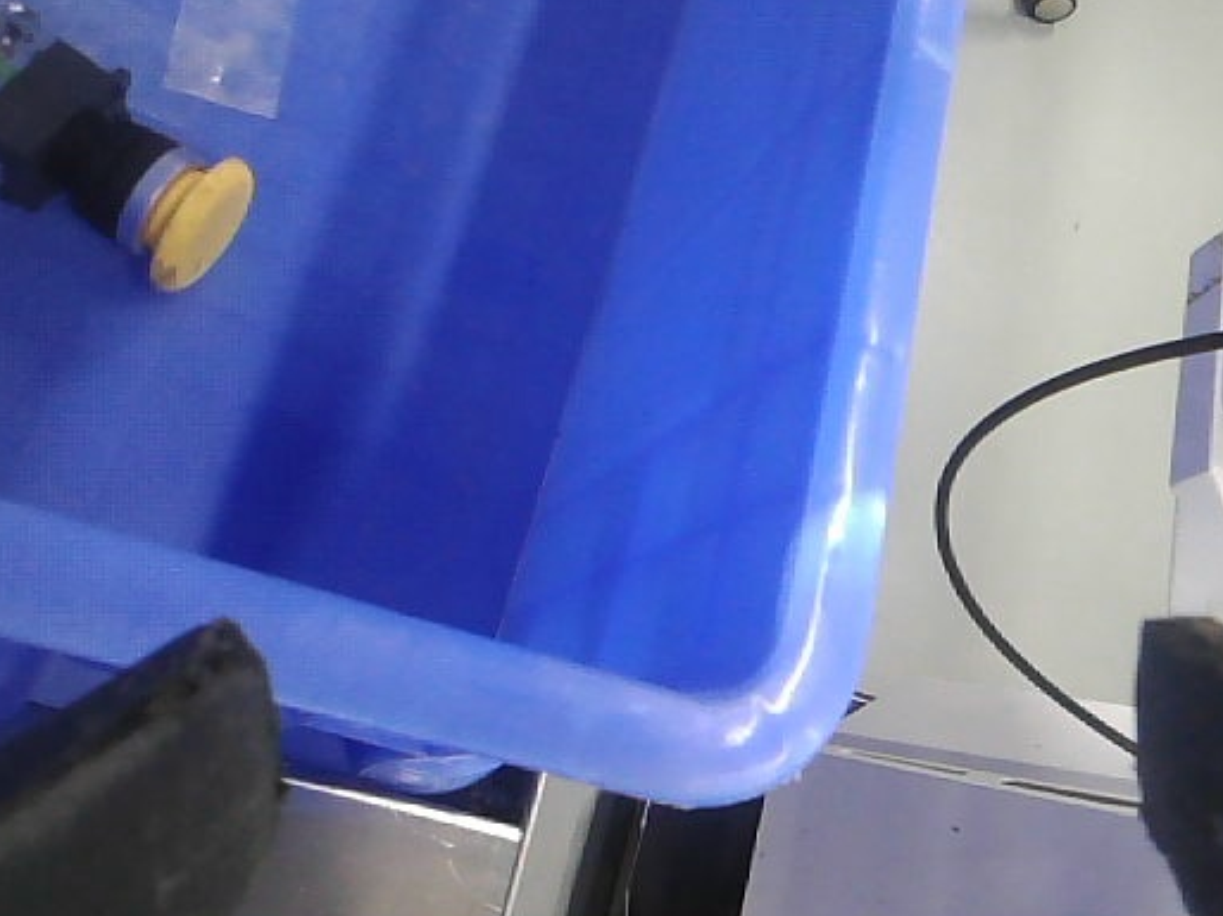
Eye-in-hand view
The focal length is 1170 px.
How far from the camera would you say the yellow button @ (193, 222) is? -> 0.288 metres, roughly.
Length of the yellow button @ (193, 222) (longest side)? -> It comes to about 0.036 metres.
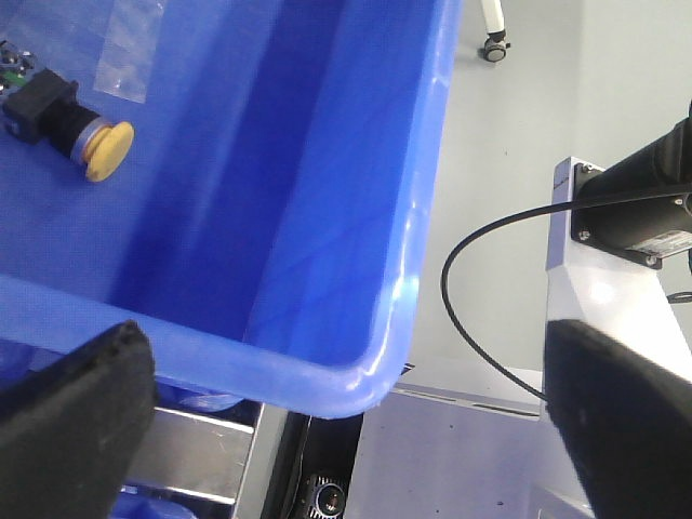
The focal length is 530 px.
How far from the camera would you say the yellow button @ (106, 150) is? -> 0.289 metres, roughly.
